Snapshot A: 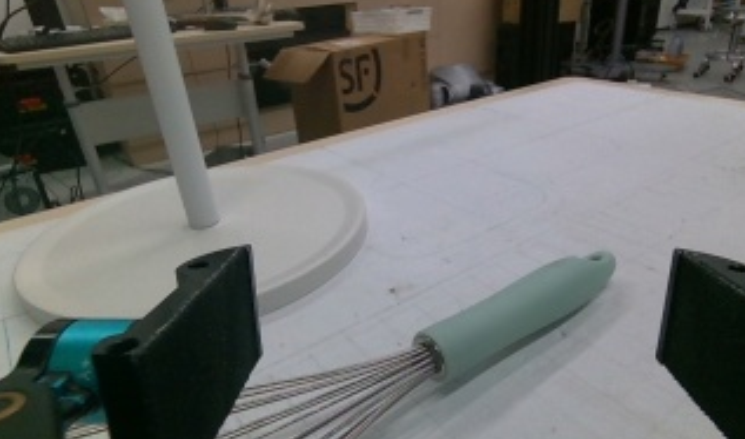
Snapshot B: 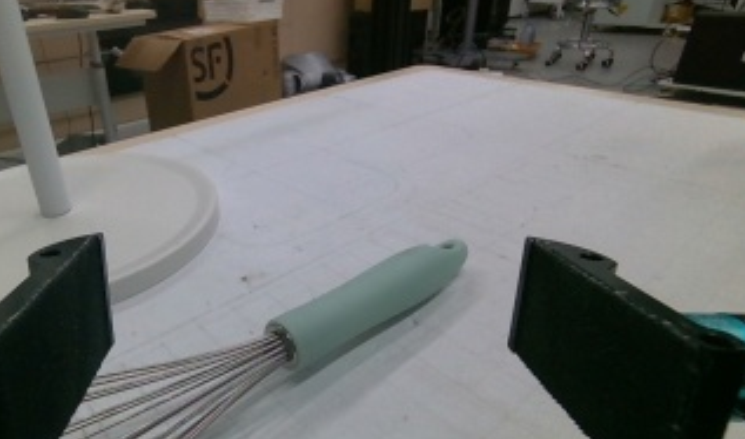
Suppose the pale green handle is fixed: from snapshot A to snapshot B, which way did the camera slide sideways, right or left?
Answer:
Right
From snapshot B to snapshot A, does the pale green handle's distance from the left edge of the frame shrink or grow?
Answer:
Grow
